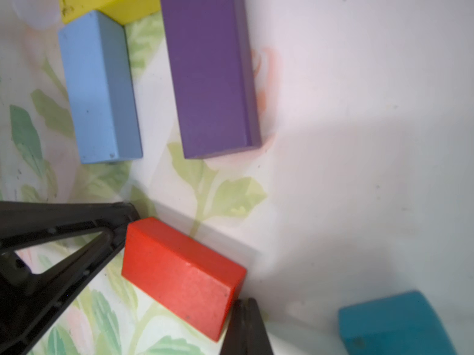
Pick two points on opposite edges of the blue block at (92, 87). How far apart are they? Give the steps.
Actual size: about 3.1 cm
Edges: (68, 91), (131, 82)
Apparent size = sqrt((131 - 68)^2 + (91 - 82)^2) = 64 px
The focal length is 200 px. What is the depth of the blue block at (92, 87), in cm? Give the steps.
Depth = focal length * actual size / apparent size = 200 * 3.1 / 64 = 9.7 cm
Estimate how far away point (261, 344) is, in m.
0.067
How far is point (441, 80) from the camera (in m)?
0.062
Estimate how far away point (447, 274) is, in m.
0.068
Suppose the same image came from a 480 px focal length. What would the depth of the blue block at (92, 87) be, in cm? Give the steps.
Depth = focal length * actual size / apparent size = 480 * 3.1 / 64 = 23.2 cm
